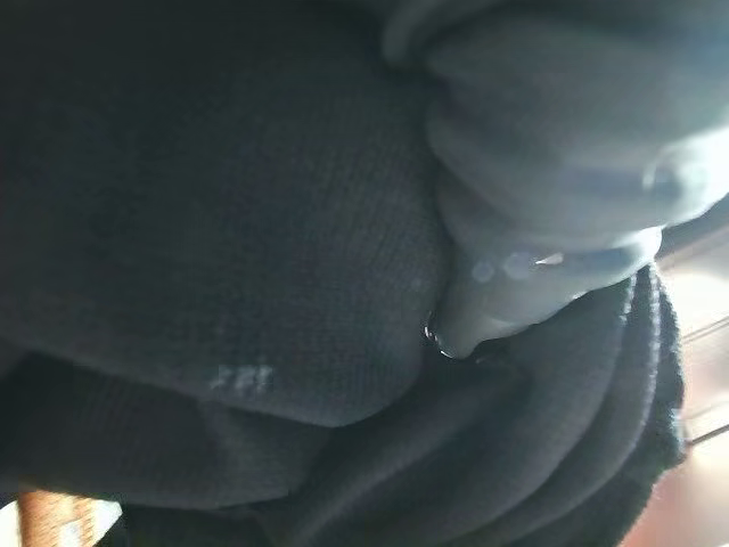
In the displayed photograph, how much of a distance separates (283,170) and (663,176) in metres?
0.063

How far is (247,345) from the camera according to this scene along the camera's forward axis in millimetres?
64

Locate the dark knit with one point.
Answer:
(229, 228)

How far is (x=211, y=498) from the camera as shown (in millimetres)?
66

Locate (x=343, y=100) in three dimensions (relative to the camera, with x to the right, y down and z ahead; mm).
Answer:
(-5, -34, 62)

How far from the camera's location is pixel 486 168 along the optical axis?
0.203 feet

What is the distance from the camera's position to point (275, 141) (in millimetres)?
61

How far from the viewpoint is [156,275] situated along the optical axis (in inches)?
2.40

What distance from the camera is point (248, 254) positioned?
0.064 metres

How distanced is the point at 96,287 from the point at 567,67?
0.080 m

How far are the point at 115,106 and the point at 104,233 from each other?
0.020 metres

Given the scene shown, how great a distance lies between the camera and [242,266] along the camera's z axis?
0.064 m

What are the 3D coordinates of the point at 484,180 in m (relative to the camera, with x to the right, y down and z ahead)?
(0.020, -0.020, 0.063)

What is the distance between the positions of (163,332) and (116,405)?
0.019 m

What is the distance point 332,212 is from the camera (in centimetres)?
6.4
